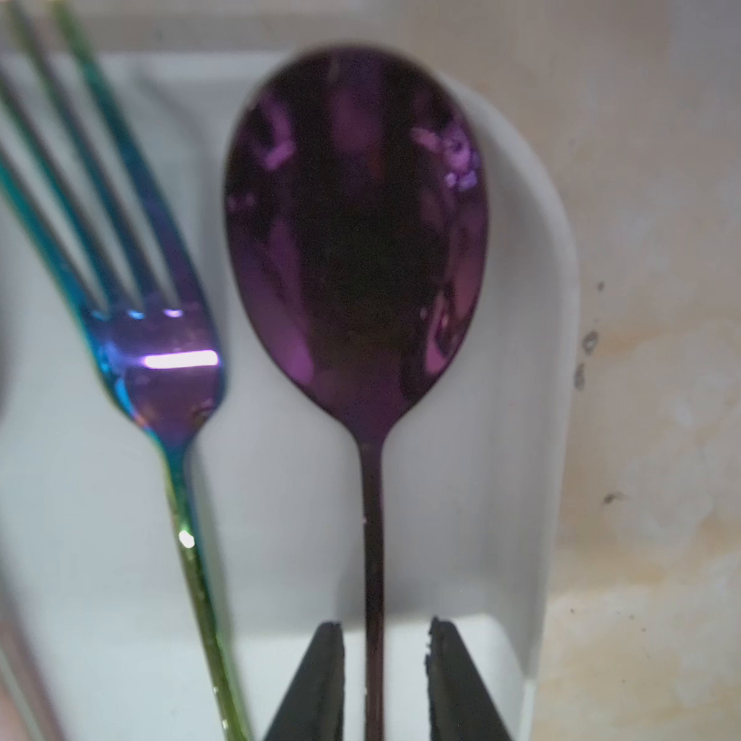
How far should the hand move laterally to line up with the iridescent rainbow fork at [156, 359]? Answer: Around 1.9 in left.
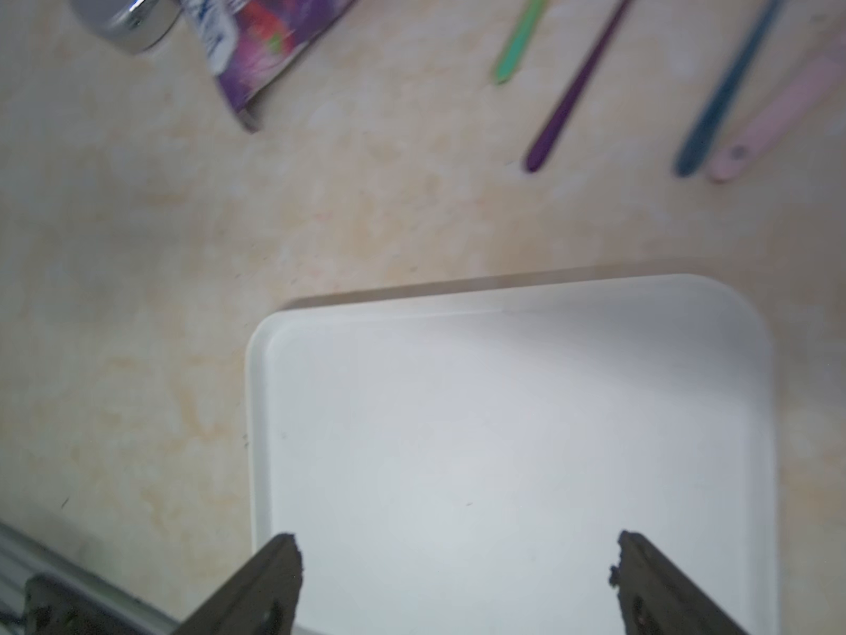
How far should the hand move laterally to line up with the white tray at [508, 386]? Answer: Around 0.8 in right.
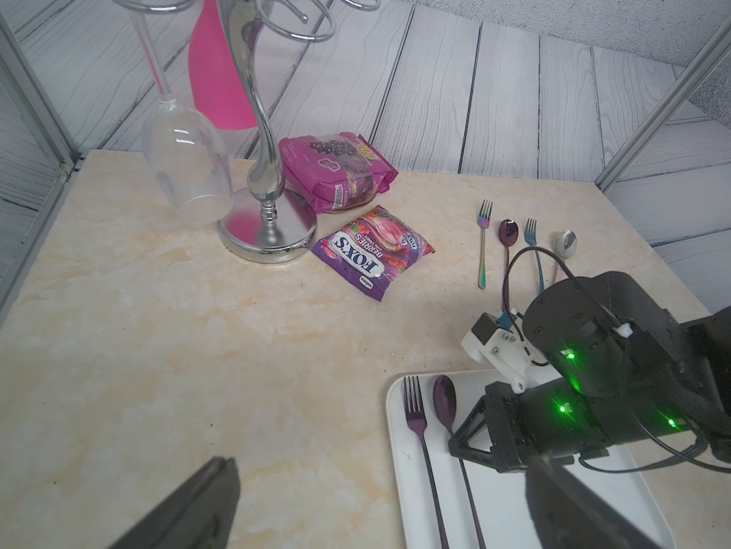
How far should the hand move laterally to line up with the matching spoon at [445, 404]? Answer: Around 3.5 in right.
